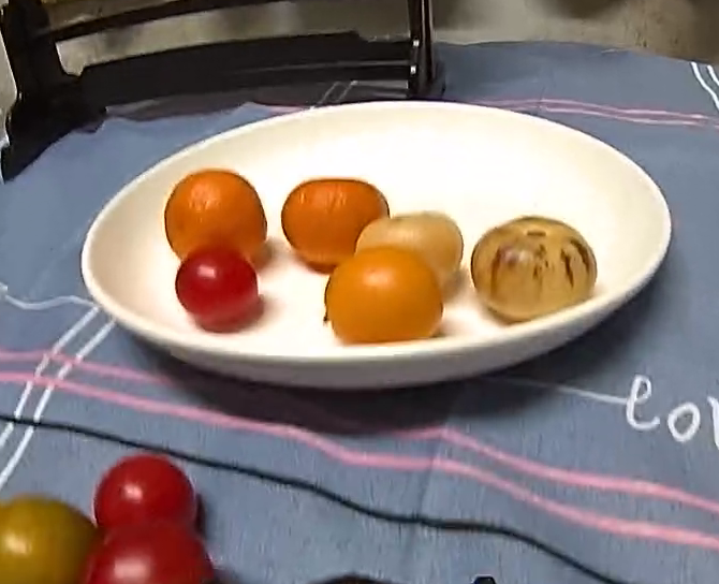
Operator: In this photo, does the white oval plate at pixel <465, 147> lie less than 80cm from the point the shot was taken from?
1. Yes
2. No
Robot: 1. Yes
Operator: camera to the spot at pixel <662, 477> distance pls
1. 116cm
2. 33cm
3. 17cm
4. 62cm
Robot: 3. 17cm
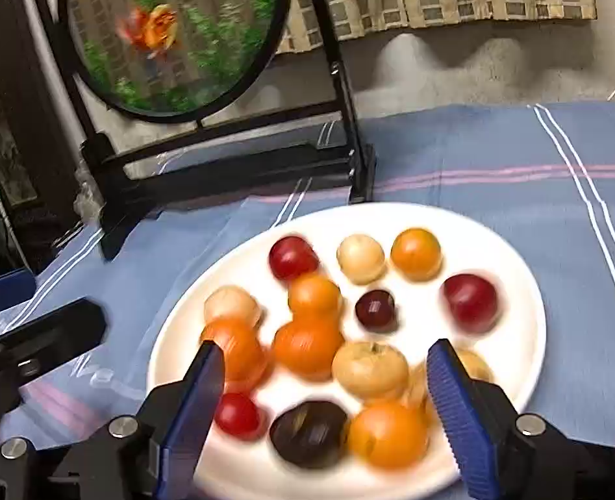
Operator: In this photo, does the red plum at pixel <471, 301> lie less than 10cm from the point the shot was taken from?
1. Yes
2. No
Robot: 2. No
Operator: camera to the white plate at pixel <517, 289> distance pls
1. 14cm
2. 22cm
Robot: 2. 22cm
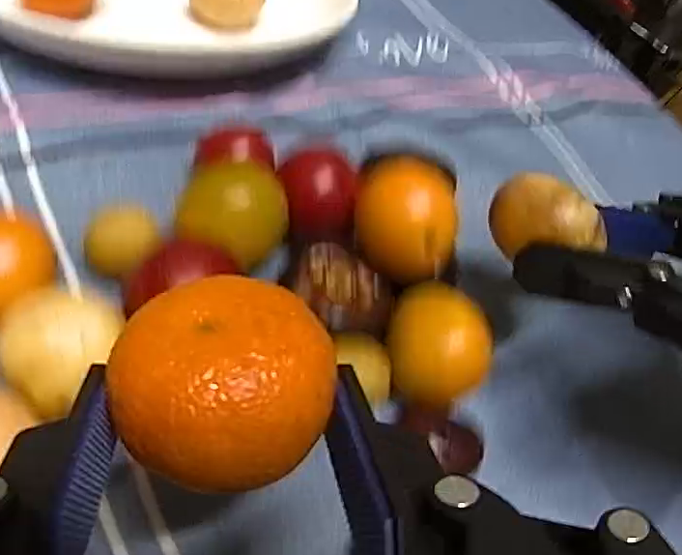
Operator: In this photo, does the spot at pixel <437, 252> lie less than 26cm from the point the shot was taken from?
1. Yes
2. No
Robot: 1. Yes
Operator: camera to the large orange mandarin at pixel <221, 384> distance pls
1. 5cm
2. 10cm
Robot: 2. 10cm
